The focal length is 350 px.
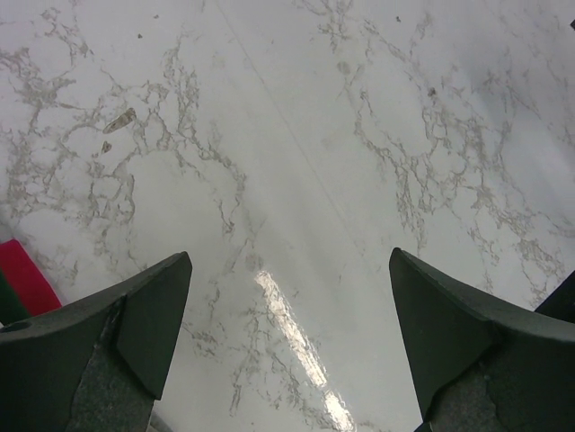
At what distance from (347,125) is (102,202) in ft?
0.653

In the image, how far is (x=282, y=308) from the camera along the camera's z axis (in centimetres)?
24.9

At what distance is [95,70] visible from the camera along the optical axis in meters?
0.245

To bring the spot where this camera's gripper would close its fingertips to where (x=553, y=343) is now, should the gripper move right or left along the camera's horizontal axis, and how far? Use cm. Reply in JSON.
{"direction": "right", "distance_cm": 4.4}

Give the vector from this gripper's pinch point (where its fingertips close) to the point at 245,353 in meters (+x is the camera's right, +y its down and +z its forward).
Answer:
(-0.030, 0.072, 0.085)

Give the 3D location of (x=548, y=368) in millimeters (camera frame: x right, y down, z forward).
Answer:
(43, 25, 58)

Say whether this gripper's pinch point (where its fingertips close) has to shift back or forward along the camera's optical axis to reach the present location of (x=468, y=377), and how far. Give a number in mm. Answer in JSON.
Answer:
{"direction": "back", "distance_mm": 64}

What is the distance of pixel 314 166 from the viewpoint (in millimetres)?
284

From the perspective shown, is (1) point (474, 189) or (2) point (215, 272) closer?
(2) point (215, 272)

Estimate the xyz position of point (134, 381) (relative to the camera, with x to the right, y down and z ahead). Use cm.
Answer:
(-4.4, 4.6, 9.7)

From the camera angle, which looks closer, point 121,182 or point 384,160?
point 121,182

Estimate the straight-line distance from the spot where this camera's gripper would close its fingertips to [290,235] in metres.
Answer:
0.115

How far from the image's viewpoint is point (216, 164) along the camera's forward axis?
258mm

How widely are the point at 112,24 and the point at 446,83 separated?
1.007 ft

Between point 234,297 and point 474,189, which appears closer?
point 234,297

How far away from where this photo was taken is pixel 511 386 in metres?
0.068

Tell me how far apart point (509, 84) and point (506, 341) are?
0.416 metres

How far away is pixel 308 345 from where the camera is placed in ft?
0.818

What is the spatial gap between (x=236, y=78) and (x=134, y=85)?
0.251ft

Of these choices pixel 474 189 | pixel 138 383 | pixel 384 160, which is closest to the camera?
pixel 138 383

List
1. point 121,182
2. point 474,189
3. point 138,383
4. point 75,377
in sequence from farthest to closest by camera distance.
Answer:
1. point 474,189
2. point 121,182
3. point 138,383
4. point 75,377

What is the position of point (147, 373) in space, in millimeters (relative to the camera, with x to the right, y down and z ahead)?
(-44, 47, 106)

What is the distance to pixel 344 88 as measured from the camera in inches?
12.31

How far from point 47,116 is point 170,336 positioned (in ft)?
0.621

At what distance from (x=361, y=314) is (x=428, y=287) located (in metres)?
0.168

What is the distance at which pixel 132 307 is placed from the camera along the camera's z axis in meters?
0.097

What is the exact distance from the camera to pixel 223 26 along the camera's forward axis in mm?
287
